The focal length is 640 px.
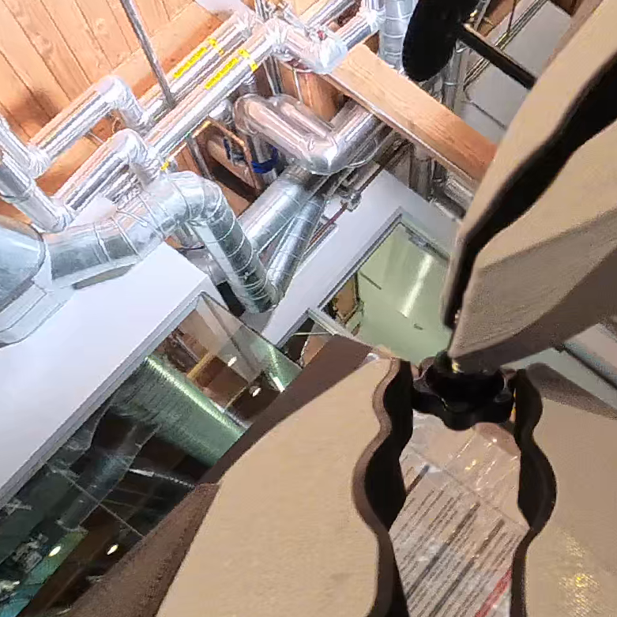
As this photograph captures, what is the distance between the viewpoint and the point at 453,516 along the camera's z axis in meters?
0.510

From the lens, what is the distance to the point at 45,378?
3.056 m

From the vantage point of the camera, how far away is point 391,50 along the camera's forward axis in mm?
3875

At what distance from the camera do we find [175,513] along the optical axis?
0.298 ft

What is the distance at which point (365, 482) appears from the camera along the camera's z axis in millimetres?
91

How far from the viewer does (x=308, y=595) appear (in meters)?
0.073

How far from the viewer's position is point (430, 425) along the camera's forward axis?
1.835 feet

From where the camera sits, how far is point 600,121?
4.63 inches
